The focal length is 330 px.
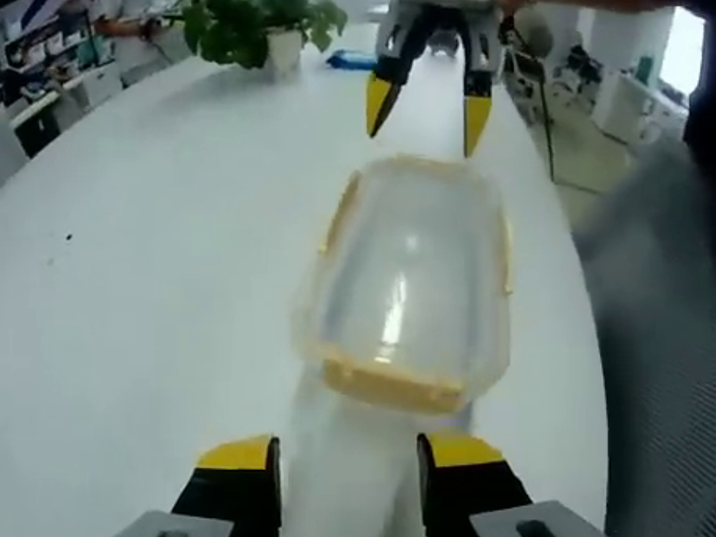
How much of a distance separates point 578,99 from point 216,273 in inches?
177.97

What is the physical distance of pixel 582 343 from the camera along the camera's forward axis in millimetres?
229

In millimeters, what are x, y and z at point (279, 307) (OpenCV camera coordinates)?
(-60, 30, 248)

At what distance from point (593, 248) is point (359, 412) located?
1.014 feet

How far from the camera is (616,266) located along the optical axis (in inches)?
10.61

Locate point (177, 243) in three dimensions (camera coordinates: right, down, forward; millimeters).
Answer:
(-178, -26, 295)

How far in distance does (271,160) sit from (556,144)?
2.68 m

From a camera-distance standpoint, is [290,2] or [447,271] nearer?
[447,271]

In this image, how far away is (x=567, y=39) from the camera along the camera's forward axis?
251.2 cm

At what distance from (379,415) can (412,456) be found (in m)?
0.03

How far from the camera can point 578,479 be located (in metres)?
0.15

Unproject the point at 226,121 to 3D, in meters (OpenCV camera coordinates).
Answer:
(-0.222, -0.253, 0.496)

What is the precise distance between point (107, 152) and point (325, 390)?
23.72 inches

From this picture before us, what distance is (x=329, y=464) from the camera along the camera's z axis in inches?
6.79

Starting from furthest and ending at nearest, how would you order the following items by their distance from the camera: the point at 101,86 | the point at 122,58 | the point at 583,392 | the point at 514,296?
the point at 101,86
the point at 122,58
the point at 514,296
the point at 583,392

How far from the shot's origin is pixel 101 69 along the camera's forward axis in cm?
180.8

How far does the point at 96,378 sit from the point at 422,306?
0.893 feet

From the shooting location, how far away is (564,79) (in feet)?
9.70

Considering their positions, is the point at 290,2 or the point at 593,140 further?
the point at 593,140

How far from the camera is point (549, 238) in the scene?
12.31 inches

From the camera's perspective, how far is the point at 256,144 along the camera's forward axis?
42.8cm

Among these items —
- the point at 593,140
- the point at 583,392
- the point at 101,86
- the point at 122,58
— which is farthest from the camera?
the point at 593,140

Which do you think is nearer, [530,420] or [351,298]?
[530,420]
